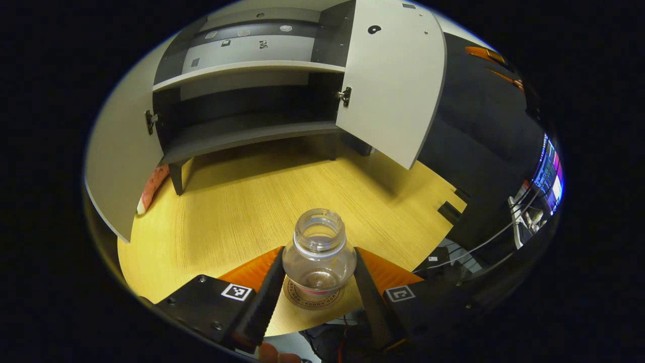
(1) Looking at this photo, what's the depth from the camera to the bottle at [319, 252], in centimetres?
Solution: 9.8
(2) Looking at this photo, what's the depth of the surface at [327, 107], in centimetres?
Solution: 42.7
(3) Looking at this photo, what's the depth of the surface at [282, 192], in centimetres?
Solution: 34.6
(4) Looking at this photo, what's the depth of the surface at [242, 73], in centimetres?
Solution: 35.4
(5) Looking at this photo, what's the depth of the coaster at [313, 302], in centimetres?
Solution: 15.8
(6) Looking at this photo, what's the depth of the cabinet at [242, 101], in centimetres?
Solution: 43.7
